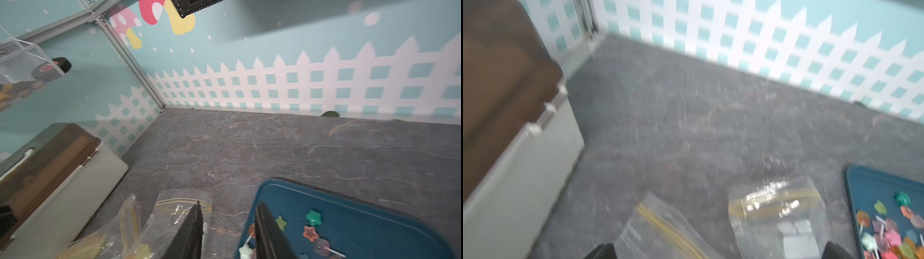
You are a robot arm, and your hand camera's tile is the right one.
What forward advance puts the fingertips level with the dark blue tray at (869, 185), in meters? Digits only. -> 0.273
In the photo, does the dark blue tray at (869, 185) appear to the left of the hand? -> no
